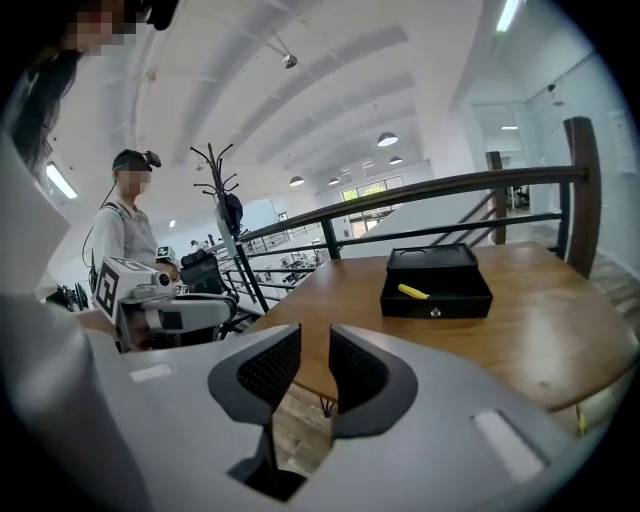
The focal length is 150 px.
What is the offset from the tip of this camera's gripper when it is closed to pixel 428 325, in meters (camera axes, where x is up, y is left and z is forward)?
(-0.097, -0.237, 0.151)

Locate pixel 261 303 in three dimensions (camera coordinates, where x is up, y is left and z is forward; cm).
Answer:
(-39.2, 44.8, 112.0)

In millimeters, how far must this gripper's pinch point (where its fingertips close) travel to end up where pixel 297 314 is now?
372

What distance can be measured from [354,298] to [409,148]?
6.412 m

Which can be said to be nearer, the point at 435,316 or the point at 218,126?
the point at 435,316

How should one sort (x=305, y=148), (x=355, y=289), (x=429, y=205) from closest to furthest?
(x=355, y=289) < (x=429, y=205) < (x=305, y=148)

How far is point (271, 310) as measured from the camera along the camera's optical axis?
1.673 feet

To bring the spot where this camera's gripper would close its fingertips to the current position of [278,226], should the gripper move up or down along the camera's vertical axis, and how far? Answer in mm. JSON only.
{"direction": "up", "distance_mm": 263}

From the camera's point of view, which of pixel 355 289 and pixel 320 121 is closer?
pixel 355 289

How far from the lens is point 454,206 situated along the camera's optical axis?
1.525 metres

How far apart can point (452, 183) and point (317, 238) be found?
5781 millimetres

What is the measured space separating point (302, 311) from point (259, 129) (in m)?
4.703

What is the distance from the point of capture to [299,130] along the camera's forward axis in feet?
11.921

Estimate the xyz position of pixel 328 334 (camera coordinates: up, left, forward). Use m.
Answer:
(-0.193, -0.024, 0.336)

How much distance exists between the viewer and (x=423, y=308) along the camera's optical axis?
10.67 inches

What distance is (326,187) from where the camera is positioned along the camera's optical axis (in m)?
6.347

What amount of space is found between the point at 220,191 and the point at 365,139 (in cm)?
540.7

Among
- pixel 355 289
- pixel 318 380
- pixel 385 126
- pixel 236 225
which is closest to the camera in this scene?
pixel 318 380

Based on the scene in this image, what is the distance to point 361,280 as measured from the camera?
0.529 metres

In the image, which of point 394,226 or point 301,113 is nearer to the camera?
point 394,226

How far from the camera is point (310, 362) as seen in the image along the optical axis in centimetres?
27.2

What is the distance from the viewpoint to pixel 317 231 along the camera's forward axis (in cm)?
627.2

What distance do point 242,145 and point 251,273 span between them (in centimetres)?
453.2

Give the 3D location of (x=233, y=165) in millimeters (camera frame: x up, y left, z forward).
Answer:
(2914, 2790, 4188)

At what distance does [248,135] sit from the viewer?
10.799 ft

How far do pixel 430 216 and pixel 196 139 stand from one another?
16.113 ft

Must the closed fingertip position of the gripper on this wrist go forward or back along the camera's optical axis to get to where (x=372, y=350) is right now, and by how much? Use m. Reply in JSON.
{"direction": "back", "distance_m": 0.038}
